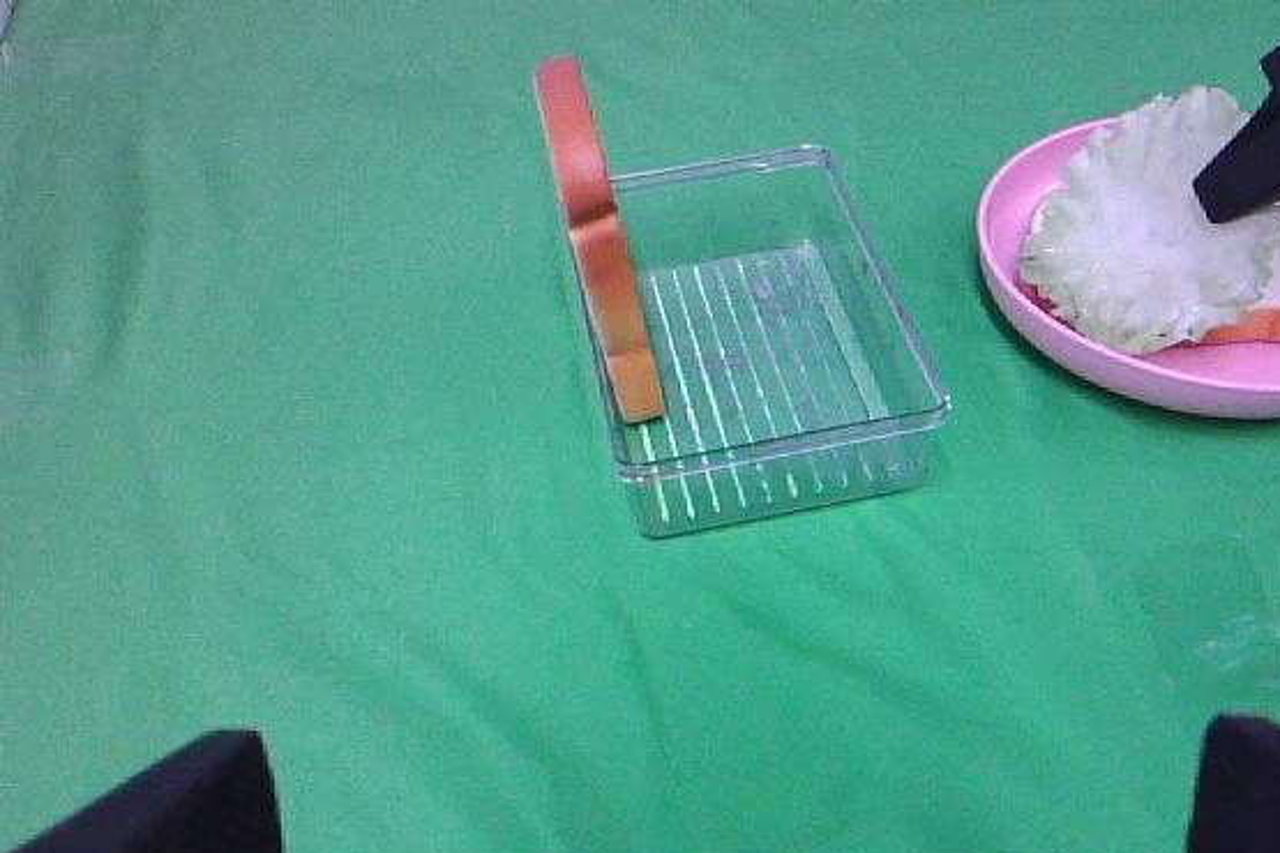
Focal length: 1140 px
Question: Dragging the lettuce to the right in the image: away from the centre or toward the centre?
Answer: Away from the centre.

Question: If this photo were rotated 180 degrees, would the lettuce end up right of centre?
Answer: No.

